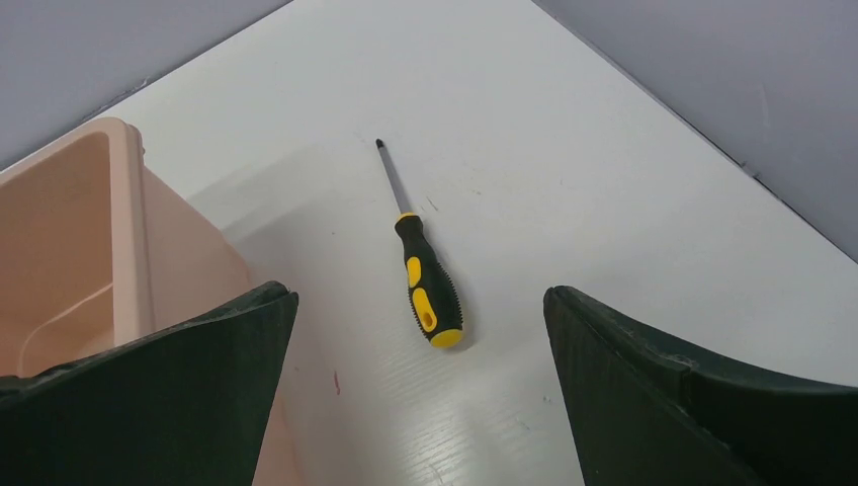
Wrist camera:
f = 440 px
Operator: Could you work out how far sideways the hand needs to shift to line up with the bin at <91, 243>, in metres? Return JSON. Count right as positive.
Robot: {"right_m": -0.234}
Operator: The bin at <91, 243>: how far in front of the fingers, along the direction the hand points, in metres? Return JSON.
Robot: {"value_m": 0.112}
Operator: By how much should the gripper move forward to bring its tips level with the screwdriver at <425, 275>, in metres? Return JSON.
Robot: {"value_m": 0.077}
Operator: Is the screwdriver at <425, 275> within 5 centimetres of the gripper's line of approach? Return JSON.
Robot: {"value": false}
